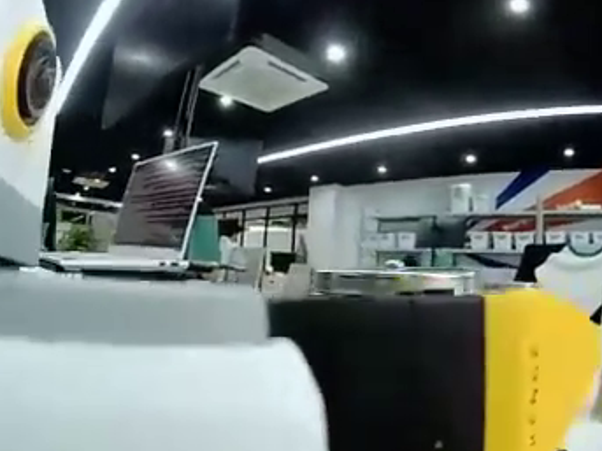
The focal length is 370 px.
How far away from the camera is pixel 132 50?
0.88 meters

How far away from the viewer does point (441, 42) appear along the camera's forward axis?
2.85 meters

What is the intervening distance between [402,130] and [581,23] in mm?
2510

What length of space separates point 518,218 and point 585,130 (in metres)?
1.59

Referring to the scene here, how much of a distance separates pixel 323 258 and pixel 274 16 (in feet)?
11.61

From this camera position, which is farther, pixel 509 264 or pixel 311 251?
pixel 311 251

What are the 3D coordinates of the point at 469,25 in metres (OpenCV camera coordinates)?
(1.283, -1.708, 2.521)

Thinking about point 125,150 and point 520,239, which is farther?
point 125,150

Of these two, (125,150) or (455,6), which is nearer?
(455,6)

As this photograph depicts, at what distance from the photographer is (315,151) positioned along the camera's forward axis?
571.3 cm

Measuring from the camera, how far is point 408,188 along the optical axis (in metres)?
5.43

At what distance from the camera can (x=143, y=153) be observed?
520.1 cm

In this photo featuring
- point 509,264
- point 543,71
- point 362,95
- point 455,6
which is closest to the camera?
point 455,6

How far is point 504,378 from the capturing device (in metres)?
0.04

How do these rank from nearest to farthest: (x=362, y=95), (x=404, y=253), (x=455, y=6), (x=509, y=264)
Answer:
(x=455, y=6)
(x=362, y=95)
(x=509, y=264)
(x=404, y=253)

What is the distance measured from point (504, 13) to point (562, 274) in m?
2.39

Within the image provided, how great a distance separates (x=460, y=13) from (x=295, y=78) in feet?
4.97

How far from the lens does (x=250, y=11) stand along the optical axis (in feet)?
8.87

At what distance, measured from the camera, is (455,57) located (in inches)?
117.88

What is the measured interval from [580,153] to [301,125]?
3999 mm

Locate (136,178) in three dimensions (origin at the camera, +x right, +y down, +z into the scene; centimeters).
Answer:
(-43.6, -12.6, 89.7)

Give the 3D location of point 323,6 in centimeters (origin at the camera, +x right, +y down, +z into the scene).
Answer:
(8.6, -175.7, 260.5)

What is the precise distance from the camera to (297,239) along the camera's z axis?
5650 mm
